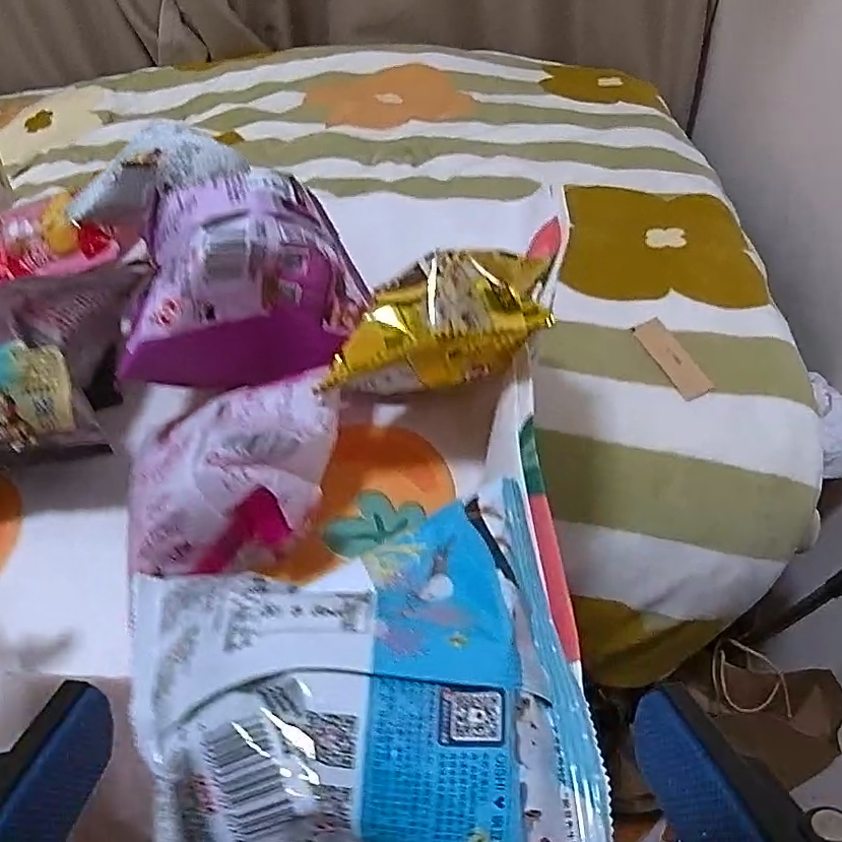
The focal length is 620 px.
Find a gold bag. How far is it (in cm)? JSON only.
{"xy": [449, 319], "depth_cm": 21.7}
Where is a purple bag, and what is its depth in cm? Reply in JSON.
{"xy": [246, 299], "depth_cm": 23.8}
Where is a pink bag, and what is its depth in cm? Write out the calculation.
Location: (225, 471)
Edges: (128, 504), (329, 459)
Span in pixels = √((329 - 128)² + (504 - 459)²) = 206 px
Actual span ≈ 7.6 cm
Distance = focal length × actual span / span in pixels = 620 × 7.6 / 206 = 22.9 cm
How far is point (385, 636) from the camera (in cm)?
13.8
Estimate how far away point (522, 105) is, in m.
0.84
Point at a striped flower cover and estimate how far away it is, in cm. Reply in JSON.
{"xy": [652, 248], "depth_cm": 60.2}
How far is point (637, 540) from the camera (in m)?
0.49
